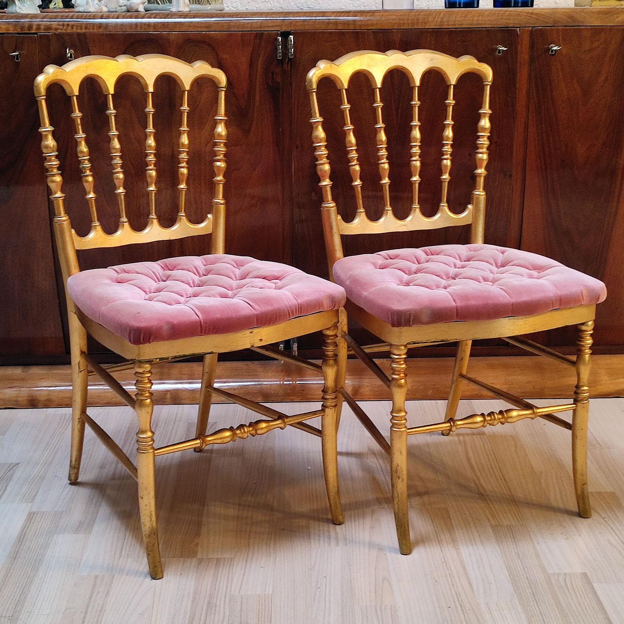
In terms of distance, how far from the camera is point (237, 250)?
1846 mm

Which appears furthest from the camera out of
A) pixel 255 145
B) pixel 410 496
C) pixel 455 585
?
pixel 255 145

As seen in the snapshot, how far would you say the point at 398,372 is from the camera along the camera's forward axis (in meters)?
1.24

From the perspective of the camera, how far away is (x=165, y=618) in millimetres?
1152

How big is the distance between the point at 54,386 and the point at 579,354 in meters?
1.25

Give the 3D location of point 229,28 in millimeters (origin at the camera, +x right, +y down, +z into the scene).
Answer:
(-186, -636, 1667)

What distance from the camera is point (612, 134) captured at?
70.3 inches

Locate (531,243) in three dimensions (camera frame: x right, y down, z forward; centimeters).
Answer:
(55, -17, 185)

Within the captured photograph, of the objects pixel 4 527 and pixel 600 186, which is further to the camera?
pixel 600 186

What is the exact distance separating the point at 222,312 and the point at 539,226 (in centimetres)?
100

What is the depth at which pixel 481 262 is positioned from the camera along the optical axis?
56.6 inches

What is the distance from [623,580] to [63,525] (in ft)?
3.26

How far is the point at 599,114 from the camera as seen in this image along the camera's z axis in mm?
1771

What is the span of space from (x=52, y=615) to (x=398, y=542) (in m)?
0.59

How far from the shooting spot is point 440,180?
1.79 meters

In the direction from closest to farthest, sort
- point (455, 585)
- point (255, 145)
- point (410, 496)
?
point (455, 585)
point (410, 496)
point (255, 145)

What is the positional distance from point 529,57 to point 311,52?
51 cm

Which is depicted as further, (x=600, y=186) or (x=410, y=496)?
(x=600, y=186)

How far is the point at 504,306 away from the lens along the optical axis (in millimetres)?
1229

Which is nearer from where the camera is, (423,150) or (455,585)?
(455,585)

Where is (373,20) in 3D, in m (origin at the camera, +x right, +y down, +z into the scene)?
(0.14, -0.65, 1.66)

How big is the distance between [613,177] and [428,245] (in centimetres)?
48

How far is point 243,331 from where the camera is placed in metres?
1.18
